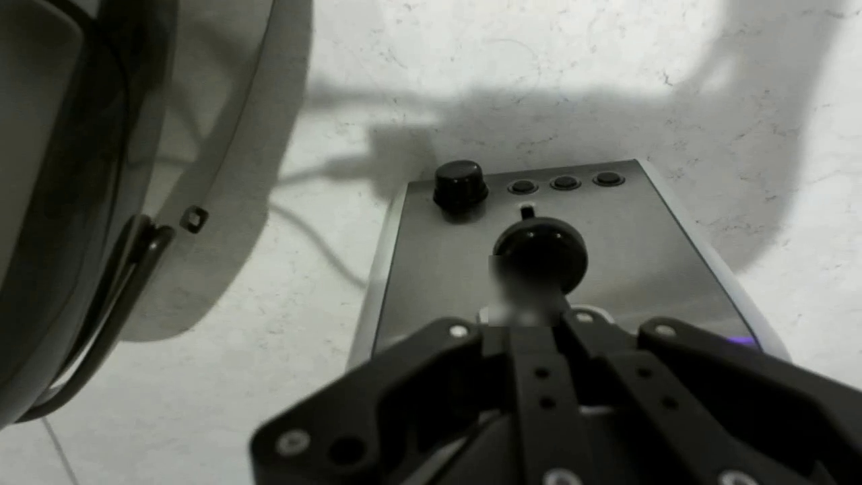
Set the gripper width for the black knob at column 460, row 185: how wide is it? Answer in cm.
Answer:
2.7 centimetres or so.
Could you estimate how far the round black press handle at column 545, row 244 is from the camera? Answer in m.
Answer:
That's 0.167 metres.
